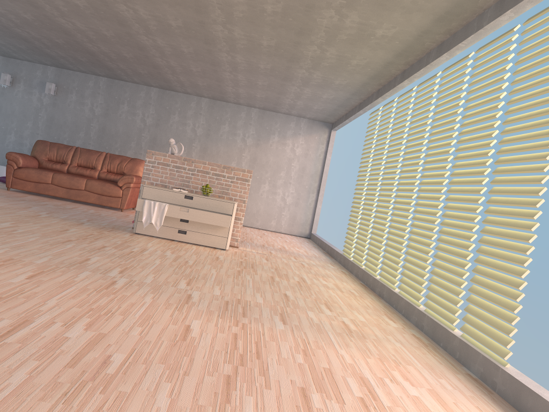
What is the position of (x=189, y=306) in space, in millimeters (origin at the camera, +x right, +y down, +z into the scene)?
(-549, 646, 3073)

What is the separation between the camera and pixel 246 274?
458 centimetres

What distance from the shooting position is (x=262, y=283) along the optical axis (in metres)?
4.28

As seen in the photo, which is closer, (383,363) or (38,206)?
(383,363)

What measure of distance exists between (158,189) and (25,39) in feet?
13.2

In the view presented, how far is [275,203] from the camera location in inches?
394

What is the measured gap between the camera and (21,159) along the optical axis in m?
8.00

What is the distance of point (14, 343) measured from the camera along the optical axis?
1988 mm

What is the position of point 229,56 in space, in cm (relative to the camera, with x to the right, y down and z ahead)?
(-60, -197, 628)

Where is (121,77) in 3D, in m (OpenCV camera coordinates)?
(-3.00, -2.52, 9.34)

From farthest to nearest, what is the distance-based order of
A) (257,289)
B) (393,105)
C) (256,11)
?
(393,105), (256,11), (257,289)

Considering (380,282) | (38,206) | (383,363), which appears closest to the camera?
(383,363)

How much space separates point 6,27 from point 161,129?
3392mm

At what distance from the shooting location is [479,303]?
294 cm

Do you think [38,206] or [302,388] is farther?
[38,206]

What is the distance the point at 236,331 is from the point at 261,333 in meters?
0.16

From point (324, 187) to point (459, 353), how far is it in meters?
7.09

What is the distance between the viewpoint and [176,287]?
138 inches

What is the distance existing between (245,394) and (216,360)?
34 centimetres

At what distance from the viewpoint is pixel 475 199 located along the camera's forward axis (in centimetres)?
324

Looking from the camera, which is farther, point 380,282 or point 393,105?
point 393,105

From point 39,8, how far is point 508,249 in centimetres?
580

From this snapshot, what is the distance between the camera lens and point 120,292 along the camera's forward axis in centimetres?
309
